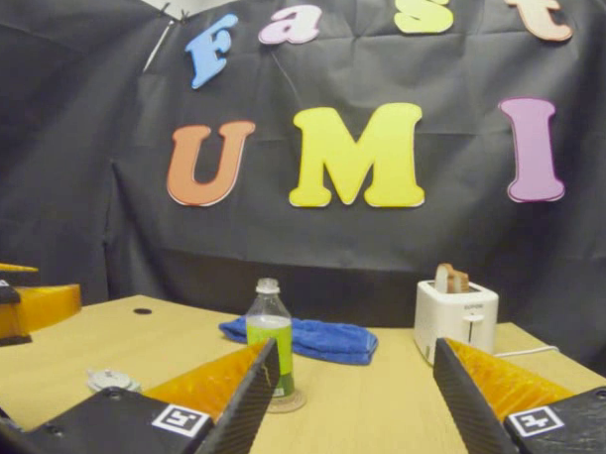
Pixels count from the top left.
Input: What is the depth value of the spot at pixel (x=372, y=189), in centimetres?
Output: 77.4 cm
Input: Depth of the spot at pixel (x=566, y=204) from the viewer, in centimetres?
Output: 55.2 cm
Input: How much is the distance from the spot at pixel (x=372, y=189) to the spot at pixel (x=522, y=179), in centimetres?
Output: 37.2 cm
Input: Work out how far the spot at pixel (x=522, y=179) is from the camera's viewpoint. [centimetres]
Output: 59.7 cm
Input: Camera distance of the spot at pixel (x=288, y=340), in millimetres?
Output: 401 mm
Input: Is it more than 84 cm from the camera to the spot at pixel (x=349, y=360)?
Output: No
